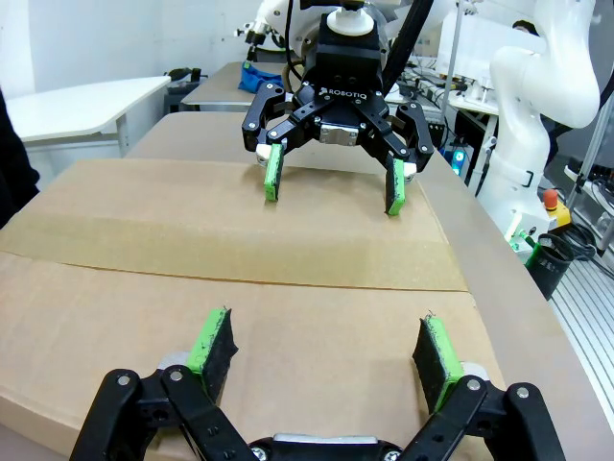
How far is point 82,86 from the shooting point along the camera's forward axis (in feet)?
3.602

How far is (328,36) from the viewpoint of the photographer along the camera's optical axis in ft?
0.816

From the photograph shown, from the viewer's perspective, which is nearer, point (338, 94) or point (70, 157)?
point (338, 94)

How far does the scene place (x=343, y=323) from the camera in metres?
0.163

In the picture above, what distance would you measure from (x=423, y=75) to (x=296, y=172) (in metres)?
1.988

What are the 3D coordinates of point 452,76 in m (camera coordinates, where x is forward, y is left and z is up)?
(1.474, -0.709, 0.776)

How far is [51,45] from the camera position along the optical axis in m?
1.109

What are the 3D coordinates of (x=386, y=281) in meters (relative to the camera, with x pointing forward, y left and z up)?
(0.188, -0.044, -0.026)

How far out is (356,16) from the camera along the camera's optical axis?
0.784ft

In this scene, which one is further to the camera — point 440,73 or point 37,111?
point 440,73

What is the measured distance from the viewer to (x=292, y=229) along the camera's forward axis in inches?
8.73

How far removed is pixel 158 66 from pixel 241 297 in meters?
2.924

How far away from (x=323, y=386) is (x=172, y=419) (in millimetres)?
66

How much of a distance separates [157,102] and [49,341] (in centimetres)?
274.0

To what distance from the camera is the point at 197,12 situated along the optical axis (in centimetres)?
234.0

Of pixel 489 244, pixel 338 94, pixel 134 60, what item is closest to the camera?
pixel 338 94

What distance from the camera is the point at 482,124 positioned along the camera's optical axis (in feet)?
5.489

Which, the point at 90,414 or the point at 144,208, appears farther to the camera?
the point at 144,208

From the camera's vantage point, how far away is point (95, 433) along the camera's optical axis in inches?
2.62

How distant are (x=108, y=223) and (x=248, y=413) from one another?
16.6 centimetres

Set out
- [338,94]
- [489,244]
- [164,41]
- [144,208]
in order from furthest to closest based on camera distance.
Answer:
[164,41], [489,244], [338,94], [144,208]

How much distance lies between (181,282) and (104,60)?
211.0cm

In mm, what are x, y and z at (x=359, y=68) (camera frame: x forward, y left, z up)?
(256, -42, 134)
